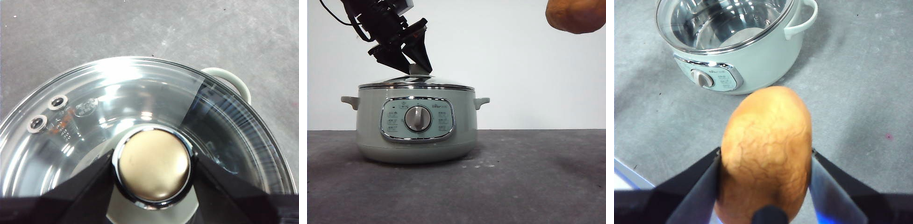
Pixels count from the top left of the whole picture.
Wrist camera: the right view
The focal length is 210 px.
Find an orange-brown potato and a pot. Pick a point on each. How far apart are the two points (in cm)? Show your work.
Orange-brown potato: pixel (766, 150), depth ≈ 9.6 cm
Pot: pixel (754, 56), depth ≈ 32.1 cm
Difference across the image ≈ 10.3 cm
Depth difference = 32.1 - 9.6 = 22.5 cm
Straight-line distance = √(difference across the image² + depth difference²) = √(10.3² + 22.5²) = 24.7 cm
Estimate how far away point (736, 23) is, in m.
0.46
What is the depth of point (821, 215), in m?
0.11
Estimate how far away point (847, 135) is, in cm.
35.1
